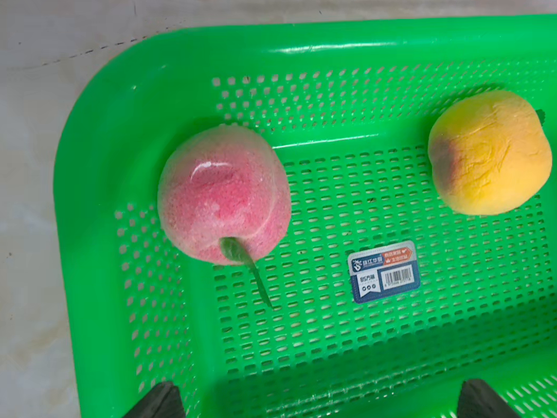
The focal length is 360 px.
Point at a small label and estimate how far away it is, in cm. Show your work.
Location: (384, 268)
Edges: (351, 279), (418, 264)
Apparent span = sqrt((418 - 351)**2 + (279 - 264)**2) = 69 px
True span ~ 5.3 cm
Depth = focal length * true span / apparent span = 360 * 5.3 / 69 = 27.7 cm
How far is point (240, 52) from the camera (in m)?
0.151
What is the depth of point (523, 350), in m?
0.288
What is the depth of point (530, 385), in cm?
27.3
